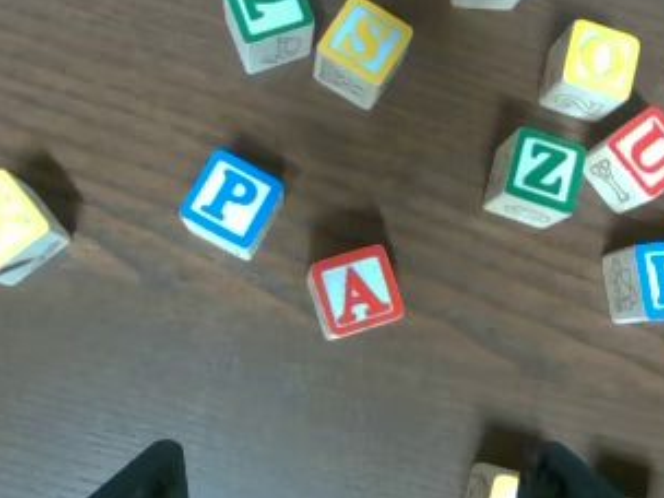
**Question:** What is the true 3D distance from the spot at pixel (x=649, y=212) to the spot at pixel (x=501, y=485) (centimeters)? Roughly is fine. Don't use digits.
**Answer:** Fourteen centimetres.

**Question:** Estimate how far the spot at pixel (x=57, y=274) lies from the spot at pixel (x=549, y=129) in the physical scene. Use centimeters. Roughly is fine. Don't use digits.
**Answer:** Twenty-two centimetres.

**Question:** What's the range from the camera to the spot at pixel (x=501, y=485) (centimeters)? Roughly is fine. Don't use digits.
**Answer:** Twenty-six centimetres.

**Question:** What's the range from the camera to the spot at pixel (x=649, y=212) (centimeters)? Roughly is fine. Don't use digits.
**Answer:** Thirty-one centimetres.

**Question:** Camera distance of the spot at pixel (x=236, y=241) (centimeters)? Roughly is fine. Don't use digits.
**Answer:** Twenty-seven centimetres.

**Question:** Tell me the distance from the camera to the spot at pixel (x=586, y=64). Use centimeters. Roughly is fine. Don't use digits.
**Answer:** Twenty-nine centimetres.

**Question:** What distance separates the spot at pixel (x=57, y=274) from the camera (centimeters)? Roughly is fine. Don't use digits.
**Answer:** Twenty-nine centimetres.

**Question:** How far is the spot at pixel (x=324, y=422) from me, looking through this camera (centimeters)? Roughly is fine. Don't use digits.
**Answer:** Twenty-nine centimetres.

